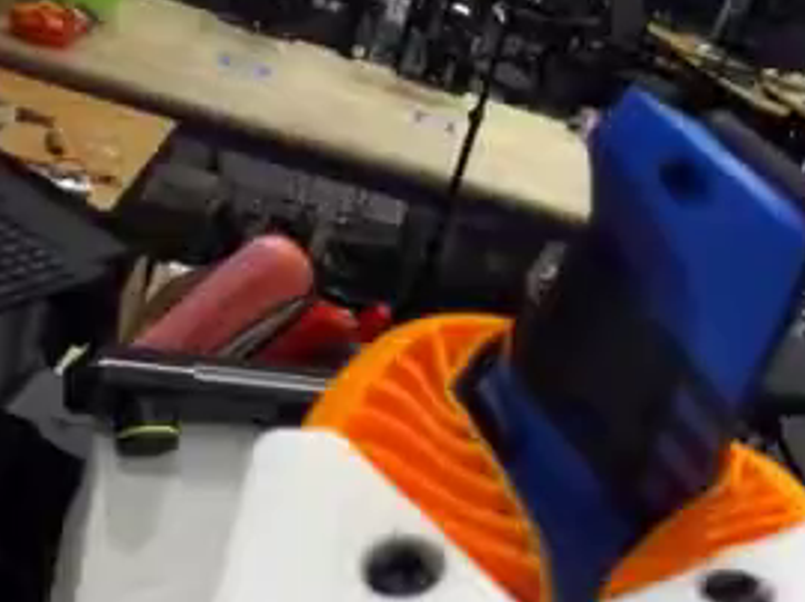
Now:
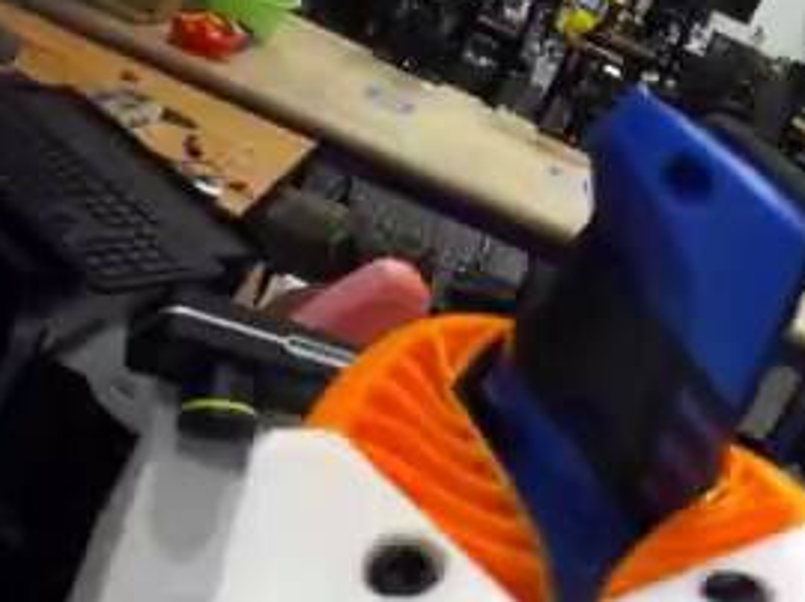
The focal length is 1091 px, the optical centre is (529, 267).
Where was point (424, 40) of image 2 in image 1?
out of view
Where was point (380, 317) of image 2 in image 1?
[265, 294]
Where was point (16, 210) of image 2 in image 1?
out of view
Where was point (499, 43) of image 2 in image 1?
out of view
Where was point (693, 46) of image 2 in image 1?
out of view
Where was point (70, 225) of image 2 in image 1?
out of view
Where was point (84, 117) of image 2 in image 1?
out of view
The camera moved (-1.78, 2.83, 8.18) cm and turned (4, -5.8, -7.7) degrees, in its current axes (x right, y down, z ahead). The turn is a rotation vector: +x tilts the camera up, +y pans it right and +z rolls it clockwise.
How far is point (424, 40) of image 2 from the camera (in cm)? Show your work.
In image 1: out of view, so can't triangulate
Depth ≈ 331.5 cm
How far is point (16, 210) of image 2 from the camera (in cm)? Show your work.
In image 1: out of view, so can't triangulate
Depth ≈ 94.7 cm
